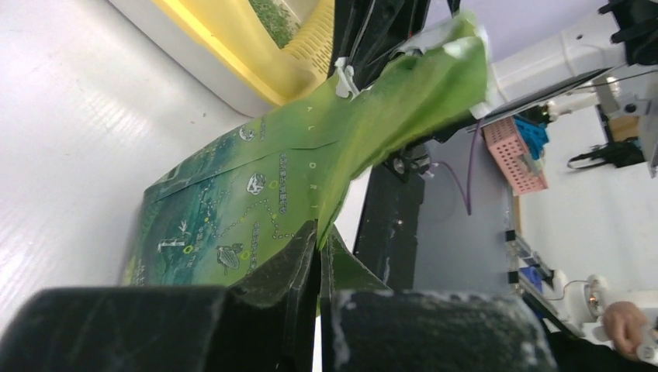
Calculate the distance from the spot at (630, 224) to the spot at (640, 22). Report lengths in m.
It comes to 2.220 m.
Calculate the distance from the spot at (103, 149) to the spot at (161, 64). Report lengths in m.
It comes to 0.115 m.
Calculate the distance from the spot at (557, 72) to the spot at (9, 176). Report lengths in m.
It comes to 0.601 m.
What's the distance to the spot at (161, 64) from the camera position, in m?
Approximately 0.352 m.
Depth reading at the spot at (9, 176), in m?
Maybe 0.244 m.
